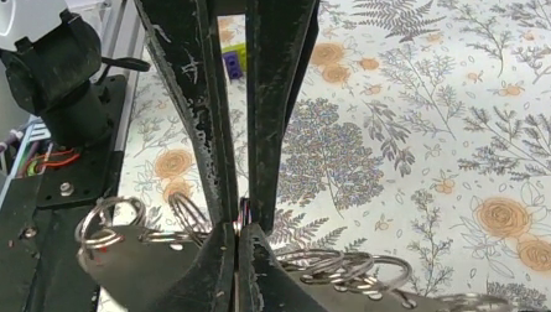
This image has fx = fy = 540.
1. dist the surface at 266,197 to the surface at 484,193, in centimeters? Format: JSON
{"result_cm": 35.6}
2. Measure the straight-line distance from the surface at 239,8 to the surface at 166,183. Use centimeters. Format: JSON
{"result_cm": 40.1}
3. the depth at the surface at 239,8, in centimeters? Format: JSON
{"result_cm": 13.4}
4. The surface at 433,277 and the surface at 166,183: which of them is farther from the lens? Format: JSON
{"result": "surface at 166,183"}
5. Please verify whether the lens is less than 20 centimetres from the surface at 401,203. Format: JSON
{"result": false}
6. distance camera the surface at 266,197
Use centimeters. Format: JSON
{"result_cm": 14.6}
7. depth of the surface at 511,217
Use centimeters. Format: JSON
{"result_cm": 43.6}
